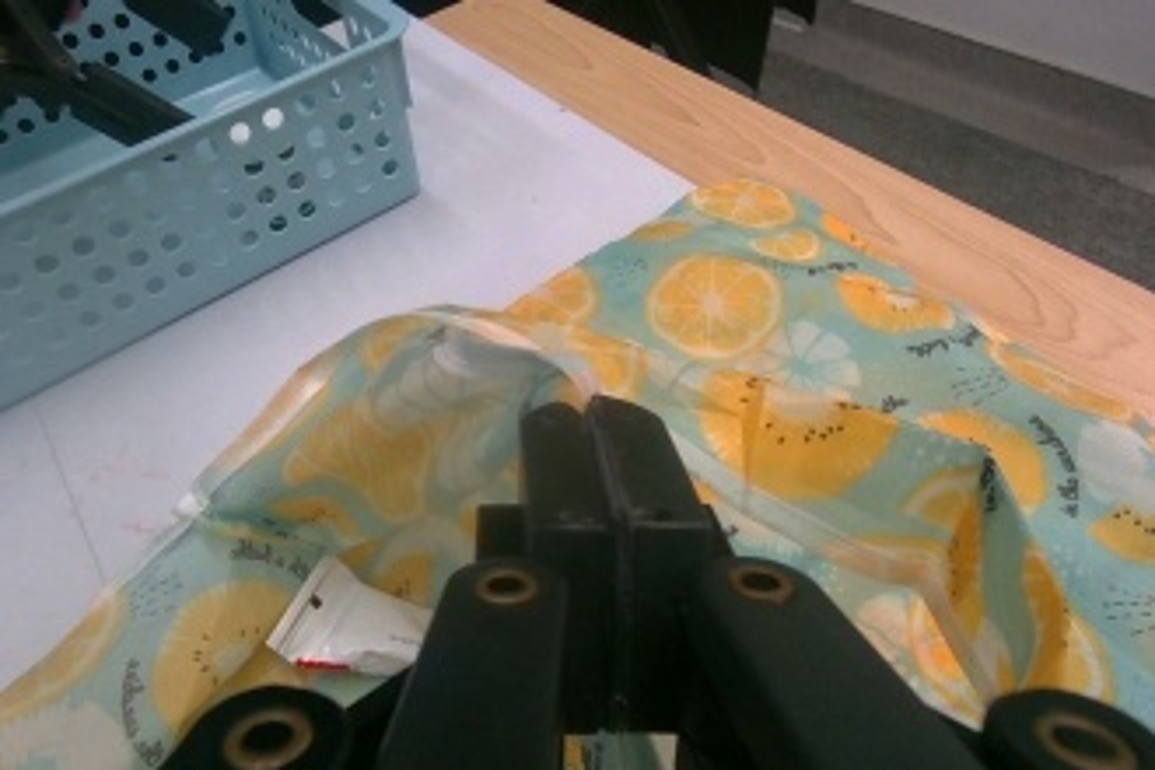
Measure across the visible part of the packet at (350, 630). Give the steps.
Physical size ≈ 2.6 cm
Edge pixels: (329, 671), (371, 590)
Apparent size = √((371 − 329)² + (671 − 590)²) = 91 px
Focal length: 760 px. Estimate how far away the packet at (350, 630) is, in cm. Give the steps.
Distance from the camera = focal length × physical size ÷ apparent size = 760 × 2.6 ÷ 91 = 21.7 cm
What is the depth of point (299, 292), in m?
0.346
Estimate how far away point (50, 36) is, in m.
0.273
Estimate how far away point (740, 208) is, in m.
0.337
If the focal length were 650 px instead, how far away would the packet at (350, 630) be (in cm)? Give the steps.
Distance from the camera = focal length × physical size ÷ apparent size = 650 × 2.6 ÷ 91 = 18.6 cm
